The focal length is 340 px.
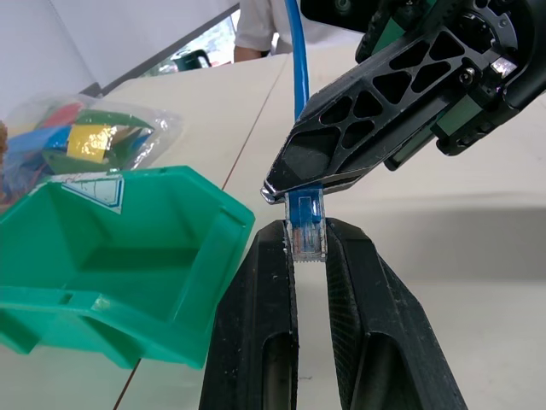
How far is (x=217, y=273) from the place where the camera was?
0.210 meters

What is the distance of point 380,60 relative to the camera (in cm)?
9.7

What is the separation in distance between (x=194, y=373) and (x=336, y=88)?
17.5cm

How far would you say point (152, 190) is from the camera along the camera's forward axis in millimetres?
236

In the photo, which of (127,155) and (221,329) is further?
(127,155)

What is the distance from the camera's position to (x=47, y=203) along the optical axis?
10.41 inches

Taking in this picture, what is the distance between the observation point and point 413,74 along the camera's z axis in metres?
0.096

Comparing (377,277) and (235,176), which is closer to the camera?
(377,277)

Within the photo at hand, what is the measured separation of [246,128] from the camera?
43.1 centimetres

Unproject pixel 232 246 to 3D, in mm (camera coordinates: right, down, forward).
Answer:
(-28, 27, 230)

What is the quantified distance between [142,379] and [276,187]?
0.168m

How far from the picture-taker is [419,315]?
62 mm

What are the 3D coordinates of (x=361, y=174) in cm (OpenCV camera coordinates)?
(2.5, -0.9, 9.7)

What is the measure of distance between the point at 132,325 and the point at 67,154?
0.283m

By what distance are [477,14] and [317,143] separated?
0.205ft

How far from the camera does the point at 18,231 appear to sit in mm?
242

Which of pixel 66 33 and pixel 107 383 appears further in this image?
pixel 66 33
